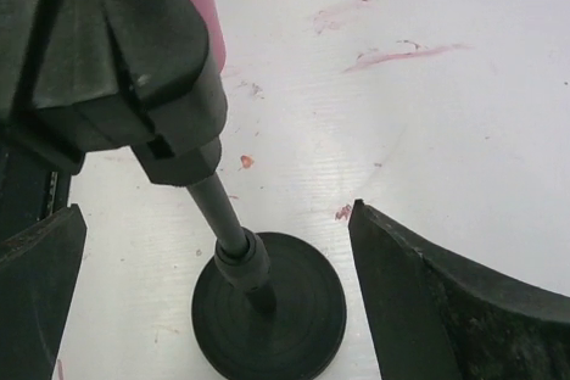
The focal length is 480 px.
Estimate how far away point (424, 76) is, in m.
0.418
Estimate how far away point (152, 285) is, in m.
0.367
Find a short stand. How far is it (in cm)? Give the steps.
Pixel: (269, 309)
Opposite edges: (196, 285), (339, 281)
Apparent size = sqrt((339 - 196)^2 + (285 - 281)^2) = 143 px
Actual size ≈ 10.3 cm
Distance from the camera = focal length * actual size / apparent size = 480 * 10.3 / 143 = 34.6 cm
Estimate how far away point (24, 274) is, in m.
0.107
